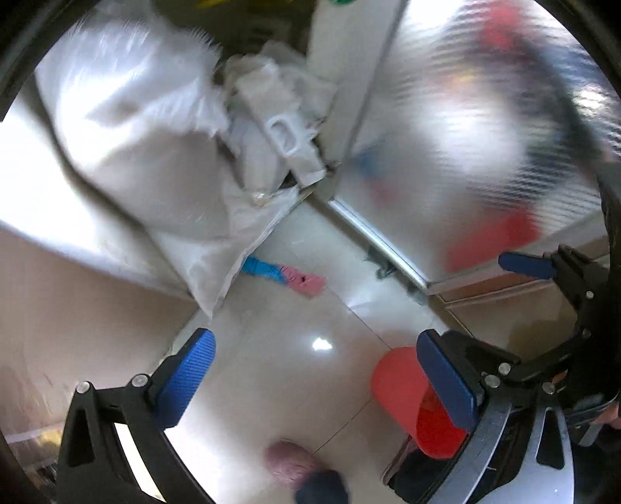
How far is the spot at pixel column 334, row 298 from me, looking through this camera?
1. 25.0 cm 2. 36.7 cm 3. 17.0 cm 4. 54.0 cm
4.
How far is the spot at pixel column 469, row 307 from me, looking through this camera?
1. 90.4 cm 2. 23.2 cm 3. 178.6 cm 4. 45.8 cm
4.
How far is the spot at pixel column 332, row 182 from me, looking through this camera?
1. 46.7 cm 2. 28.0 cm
1.
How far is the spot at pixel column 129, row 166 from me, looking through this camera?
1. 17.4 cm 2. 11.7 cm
1.
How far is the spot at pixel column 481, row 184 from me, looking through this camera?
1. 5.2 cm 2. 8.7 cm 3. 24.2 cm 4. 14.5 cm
3.
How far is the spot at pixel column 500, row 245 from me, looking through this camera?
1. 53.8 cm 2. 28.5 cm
2.
